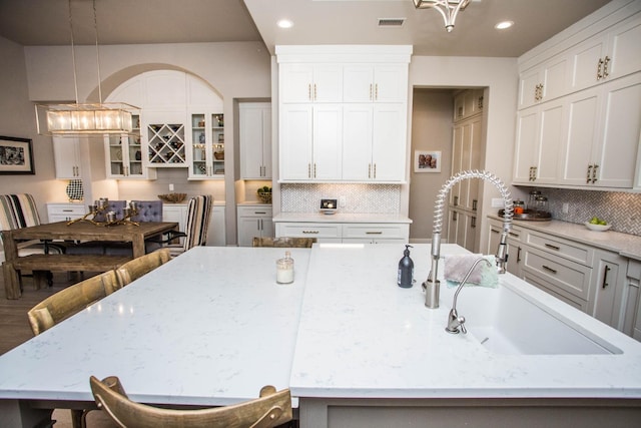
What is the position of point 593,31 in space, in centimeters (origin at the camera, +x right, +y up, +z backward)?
(241, 161, -278)

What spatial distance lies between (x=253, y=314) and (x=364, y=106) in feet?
10.3

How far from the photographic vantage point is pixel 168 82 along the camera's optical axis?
5.18 m

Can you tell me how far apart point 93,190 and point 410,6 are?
17.4 feet

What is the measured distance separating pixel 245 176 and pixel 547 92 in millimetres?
4083

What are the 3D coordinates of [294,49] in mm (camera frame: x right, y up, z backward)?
(-299, 1922, -3678)

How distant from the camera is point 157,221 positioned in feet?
14.2

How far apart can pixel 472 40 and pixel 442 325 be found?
3453 mm

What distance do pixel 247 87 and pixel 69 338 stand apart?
426 centimetres

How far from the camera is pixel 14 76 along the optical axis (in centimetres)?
471

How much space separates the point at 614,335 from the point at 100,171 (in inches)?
254

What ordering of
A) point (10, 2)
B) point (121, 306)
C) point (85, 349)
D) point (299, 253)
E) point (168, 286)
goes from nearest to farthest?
1. point (85, 349)
2. point (121, 306)
3. point (168, 286)
4. point (299, 253)
5. point (10, 2)

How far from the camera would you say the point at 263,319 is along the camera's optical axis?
1.21 m

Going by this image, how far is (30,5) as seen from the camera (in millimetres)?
3678

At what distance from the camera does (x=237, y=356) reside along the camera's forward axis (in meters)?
0.97

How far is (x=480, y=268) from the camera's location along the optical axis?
1.38 m

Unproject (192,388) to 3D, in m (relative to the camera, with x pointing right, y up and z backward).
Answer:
(-0.33, -0.46, -0.82)

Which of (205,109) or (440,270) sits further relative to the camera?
(205,109)

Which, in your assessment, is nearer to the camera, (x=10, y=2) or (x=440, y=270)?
(x=440, y=270)

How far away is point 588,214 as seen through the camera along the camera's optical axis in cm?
320

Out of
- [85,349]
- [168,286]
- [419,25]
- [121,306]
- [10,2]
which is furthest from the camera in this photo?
[10,2]

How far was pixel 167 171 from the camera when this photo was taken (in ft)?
18.4

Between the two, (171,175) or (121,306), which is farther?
(171,175)
